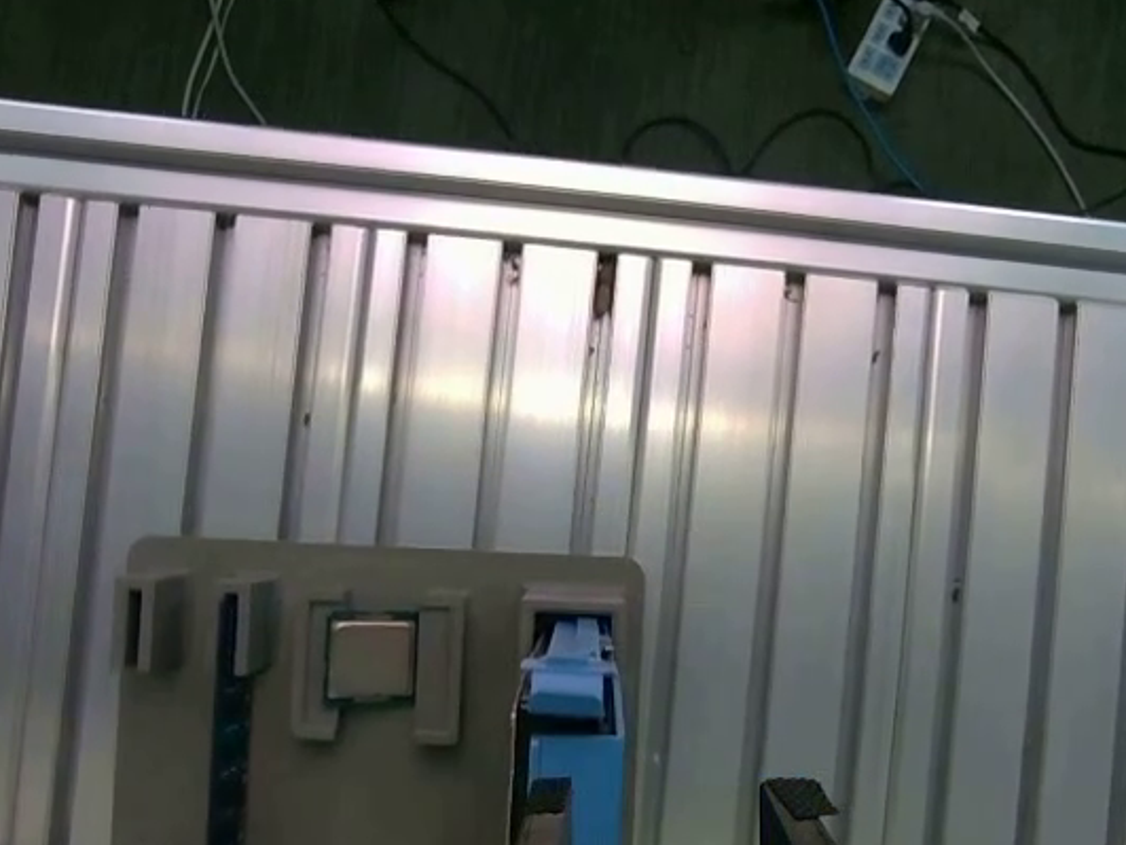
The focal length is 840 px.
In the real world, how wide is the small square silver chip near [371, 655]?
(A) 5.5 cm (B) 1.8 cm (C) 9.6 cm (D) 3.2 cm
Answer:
(D) 3.2 cm
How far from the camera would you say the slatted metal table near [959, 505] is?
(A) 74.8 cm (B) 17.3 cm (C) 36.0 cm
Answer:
(C) 36.0 cm
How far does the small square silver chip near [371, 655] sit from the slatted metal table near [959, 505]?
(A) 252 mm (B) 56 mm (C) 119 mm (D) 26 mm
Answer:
(A) 252 mm
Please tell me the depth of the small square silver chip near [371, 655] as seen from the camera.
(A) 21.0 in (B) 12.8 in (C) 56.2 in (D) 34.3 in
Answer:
(B) 12.8 in
